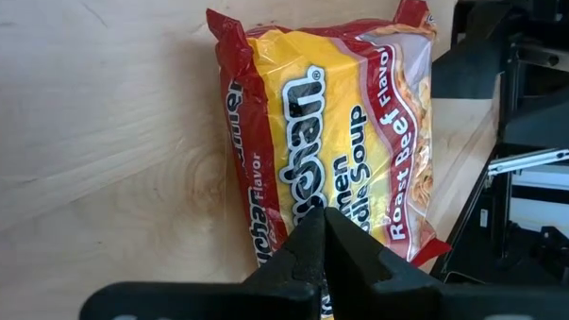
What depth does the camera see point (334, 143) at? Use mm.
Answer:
97 mm
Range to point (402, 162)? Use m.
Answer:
0.12 m
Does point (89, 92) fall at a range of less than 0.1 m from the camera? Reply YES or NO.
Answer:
YES
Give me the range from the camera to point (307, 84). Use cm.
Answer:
9 cm
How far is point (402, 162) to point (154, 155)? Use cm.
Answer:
9 cm
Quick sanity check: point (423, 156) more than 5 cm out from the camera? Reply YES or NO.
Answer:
YES
